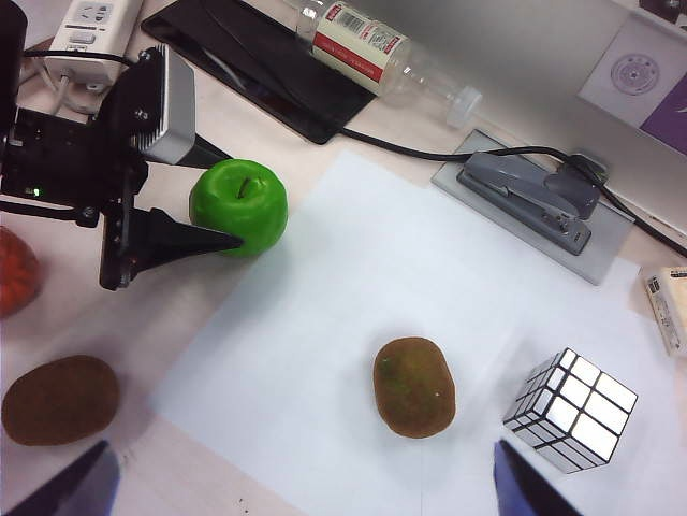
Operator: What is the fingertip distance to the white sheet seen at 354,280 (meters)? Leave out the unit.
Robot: 0.339
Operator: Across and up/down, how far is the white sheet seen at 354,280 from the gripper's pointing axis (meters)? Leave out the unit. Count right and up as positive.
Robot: (0.007, -0.163)
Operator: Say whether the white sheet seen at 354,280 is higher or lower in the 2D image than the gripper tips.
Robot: higher
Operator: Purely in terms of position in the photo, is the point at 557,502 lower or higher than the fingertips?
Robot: lower
